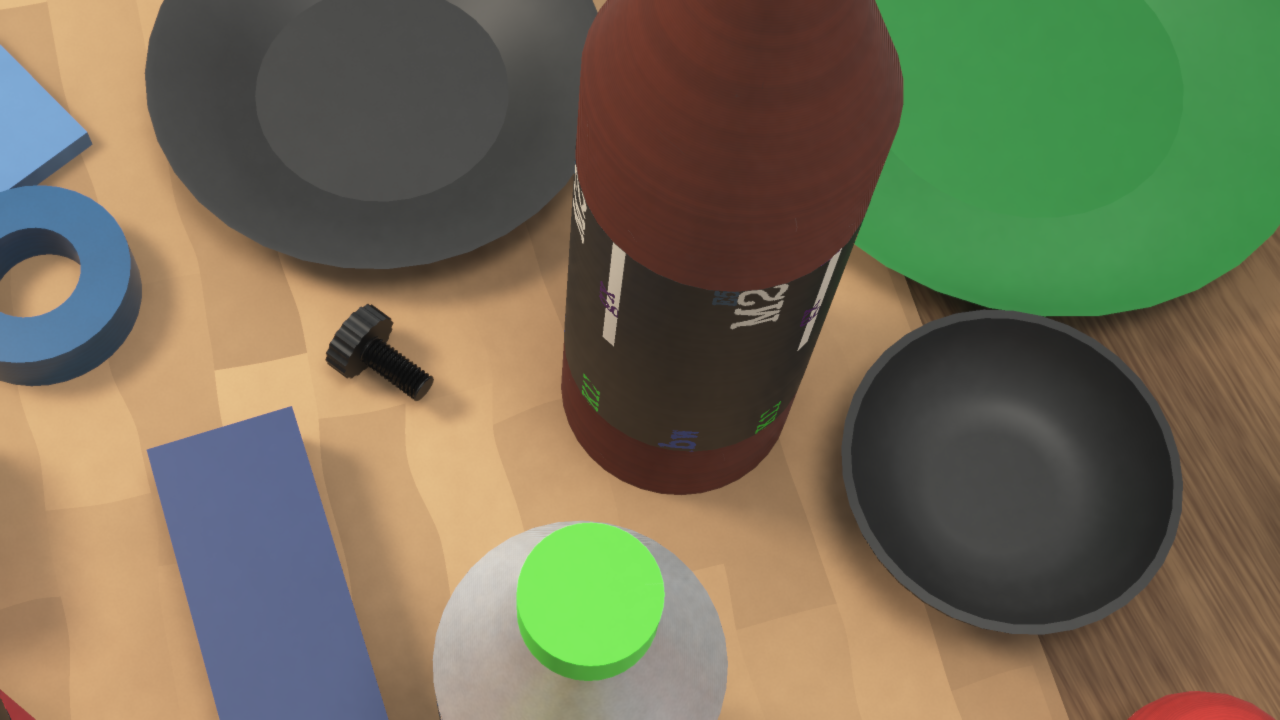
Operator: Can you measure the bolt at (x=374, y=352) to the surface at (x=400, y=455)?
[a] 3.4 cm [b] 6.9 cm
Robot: [a]
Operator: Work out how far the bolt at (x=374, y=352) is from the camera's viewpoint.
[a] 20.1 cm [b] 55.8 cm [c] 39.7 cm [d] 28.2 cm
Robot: [b]
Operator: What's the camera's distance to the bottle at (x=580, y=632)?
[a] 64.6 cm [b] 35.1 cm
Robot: [b]
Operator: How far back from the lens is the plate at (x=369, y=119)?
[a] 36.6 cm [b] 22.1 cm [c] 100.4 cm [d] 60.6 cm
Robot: [d]
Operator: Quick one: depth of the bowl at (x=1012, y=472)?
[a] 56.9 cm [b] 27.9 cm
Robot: [a]
